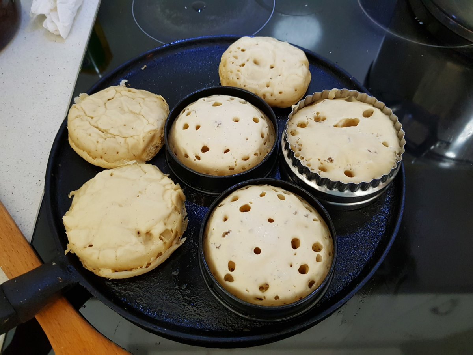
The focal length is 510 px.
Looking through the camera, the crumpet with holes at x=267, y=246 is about 34.0 centimetres away.
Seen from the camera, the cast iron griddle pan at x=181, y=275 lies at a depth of 37.3 centimetres.
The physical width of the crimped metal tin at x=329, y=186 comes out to 9.0 centimetres.
